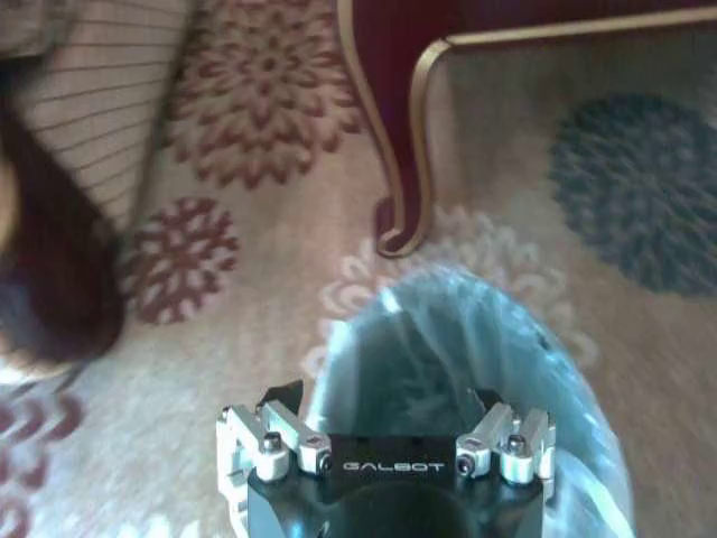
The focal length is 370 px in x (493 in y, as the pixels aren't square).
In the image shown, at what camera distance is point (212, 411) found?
1.935 ft

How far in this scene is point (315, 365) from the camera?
0.603 metres

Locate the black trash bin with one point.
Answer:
(471,371)

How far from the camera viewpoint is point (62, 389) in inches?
24.37

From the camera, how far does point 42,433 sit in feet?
1.937

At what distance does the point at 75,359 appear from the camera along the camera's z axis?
0.588 m

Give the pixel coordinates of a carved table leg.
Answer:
(403,168)

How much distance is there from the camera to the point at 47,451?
57.7cm
